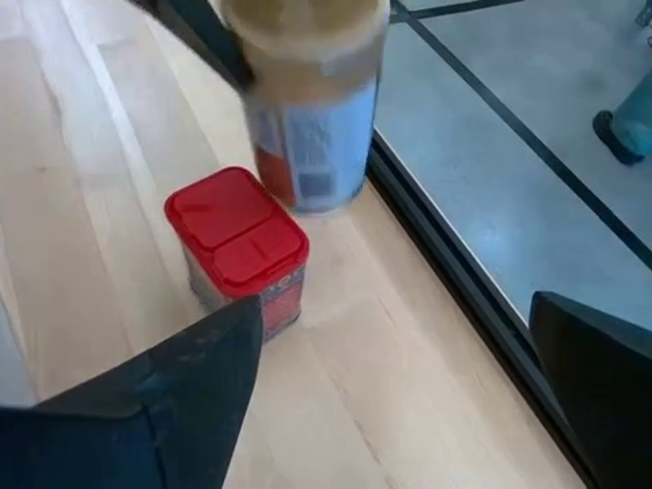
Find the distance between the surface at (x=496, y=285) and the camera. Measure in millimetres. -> 293mm.
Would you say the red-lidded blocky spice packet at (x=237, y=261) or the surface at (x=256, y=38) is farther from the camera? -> The red-lidded blocky spice packet at (x=237, y=261).
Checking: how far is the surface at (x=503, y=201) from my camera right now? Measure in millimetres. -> 1590mm.
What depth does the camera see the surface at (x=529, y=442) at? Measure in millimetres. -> 252mm.
